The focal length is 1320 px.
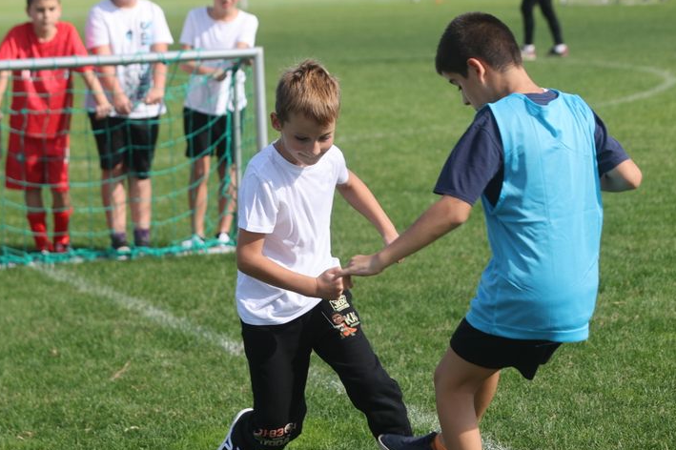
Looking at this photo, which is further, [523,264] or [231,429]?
[231,429]

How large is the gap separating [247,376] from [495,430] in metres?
1.36

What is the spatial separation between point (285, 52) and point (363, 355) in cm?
1759

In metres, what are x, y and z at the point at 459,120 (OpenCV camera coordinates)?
(1.21, -1.05, 13.35)

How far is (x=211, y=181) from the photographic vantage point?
1011 cm

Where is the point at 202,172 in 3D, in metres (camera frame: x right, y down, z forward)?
(-0.94, -0.37, 9.09)

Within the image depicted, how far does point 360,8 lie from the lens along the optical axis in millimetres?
32947

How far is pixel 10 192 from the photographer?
36.9 feet

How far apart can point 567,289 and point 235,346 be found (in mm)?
2922

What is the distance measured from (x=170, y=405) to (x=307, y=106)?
2088 mm

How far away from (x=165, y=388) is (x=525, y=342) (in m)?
2.42

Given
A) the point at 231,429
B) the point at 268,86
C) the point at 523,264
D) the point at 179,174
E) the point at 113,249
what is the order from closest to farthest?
the point at 523,264 → the point at 231,429 → the point at 113,249 → the point at 179,174 → the point at 268,86

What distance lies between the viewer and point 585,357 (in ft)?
19.3

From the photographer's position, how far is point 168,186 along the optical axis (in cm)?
1108

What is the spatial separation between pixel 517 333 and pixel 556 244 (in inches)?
11.0

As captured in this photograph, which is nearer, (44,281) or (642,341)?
(642,341)

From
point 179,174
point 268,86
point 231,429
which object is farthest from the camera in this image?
point 268,86

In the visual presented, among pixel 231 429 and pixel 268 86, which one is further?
pixel 268 86

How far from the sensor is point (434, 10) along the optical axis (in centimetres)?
3053

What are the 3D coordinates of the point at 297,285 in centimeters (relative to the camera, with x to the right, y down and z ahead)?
(-12, 18, 400)

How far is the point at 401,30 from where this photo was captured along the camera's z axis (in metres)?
25.3

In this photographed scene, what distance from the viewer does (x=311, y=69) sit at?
160 inches

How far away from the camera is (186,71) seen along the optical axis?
9.10 meters
